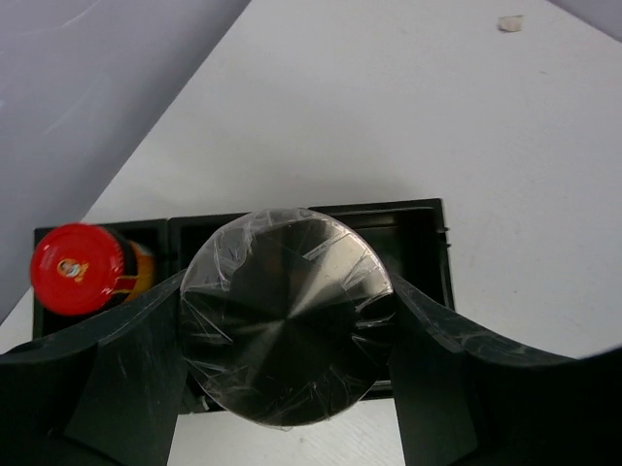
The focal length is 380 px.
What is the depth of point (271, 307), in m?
0.112
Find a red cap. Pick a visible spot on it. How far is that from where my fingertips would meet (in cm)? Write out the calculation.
Where the fingertips would meet: pixel (289, 279), depth ~ 14.9 cm
Red cap: pixel (76, 264), depth ~ 26.7 cm
Forward = object depth - fingertip depth = 26.7 - 14.9 = 11.8 cm
Right of the fingertips ~ -15.5 cm
Down from the fingertips ~ 0.3 cm
Total distance = sqrt(forward**2 + right**2 + down**2) = sqrt(11.8**2 + (-15.5)**2 + 0.3**2) = 19.5 cm
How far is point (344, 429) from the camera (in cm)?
38.1
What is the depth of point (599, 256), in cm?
40.1
